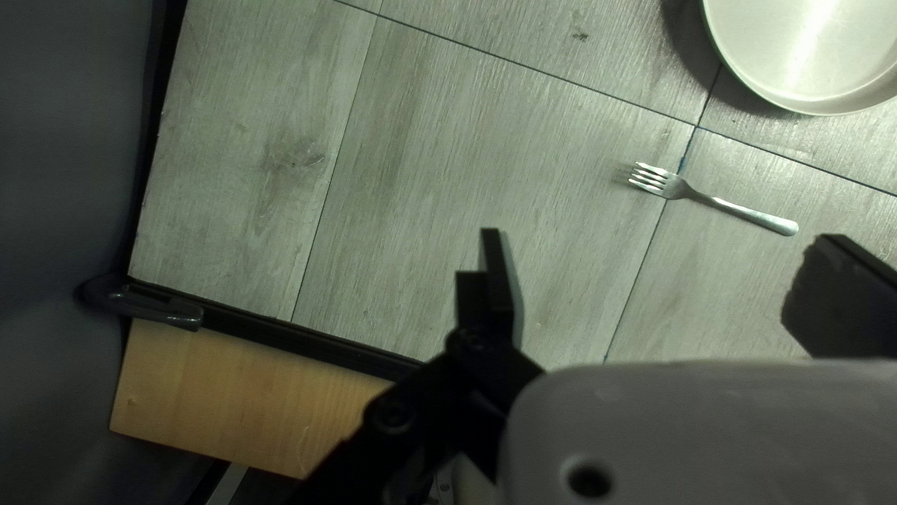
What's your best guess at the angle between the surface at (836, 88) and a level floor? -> Around 2 degrees.
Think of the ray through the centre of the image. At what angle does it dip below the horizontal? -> Around 79 degrees.
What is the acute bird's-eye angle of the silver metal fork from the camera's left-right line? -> Around 21 degrees.
